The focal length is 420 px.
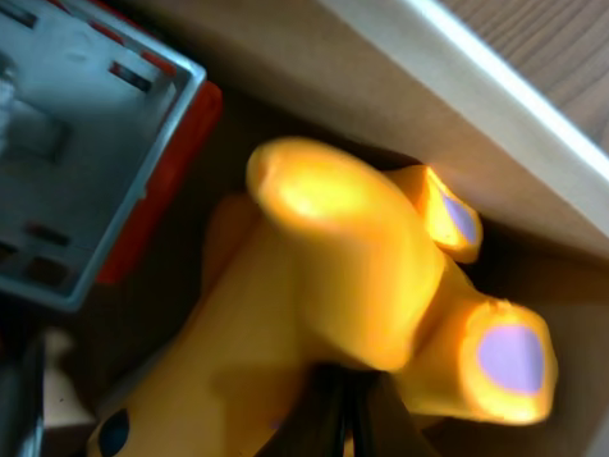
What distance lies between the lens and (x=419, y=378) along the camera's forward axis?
83 mm

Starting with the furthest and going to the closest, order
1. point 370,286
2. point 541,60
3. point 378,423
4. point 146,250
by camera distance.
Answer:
point 541,60 > point 146,250 > point 370,286 > point 378,423

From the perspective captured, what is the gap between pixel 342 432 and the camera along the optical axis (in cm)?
6.4

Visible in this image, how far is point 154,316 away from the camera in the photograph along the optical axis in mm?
140

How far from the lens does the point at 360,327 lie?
83 millimetres

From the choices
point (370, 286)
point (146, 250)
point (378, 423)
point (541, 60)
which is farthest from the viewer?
point (541, 60)

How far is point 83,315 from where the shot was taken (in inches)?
5.35

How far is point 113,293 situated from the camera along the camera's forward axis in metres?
0.14

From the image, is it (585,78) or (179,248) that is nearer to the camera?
(179,248)

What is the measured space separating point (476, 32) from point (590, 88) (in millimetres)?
59

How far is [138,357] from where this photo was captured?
0.14 metres

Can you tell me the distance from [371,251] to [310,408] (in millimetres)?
31

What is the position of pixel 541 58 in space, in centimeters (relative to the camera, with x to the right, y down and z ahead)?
(9.5, -6.8, 15.7)

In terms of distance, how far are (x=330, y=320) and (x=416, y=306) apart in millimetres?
18

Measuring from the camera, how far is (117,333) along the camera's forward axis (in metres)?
0.14

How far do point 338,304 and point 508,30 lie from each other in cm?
13.5

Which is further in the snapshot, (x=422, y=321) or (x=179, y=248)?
(x=179, y=248)

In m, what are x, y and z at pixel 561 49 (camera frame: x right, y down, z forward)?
(0.104, -0.073, 0.158)

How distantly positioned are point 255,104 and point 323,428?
100 millimetres

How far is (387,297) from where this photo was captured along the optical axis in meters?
0.08

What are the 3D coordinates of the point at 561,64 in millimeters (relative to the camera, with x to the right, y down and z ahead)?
(104, -67, 159)

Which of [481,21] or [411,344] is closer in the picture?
[411,344]
